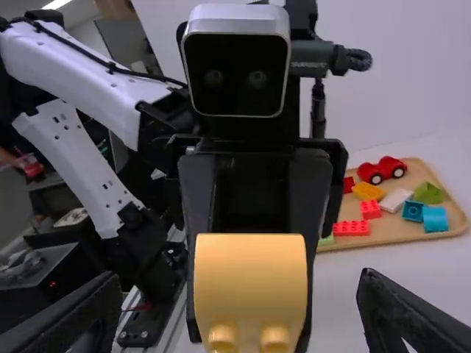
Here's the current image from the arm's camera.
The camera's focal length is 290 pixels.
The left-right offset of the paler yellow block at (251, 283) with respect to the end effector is 0.003 metres right.
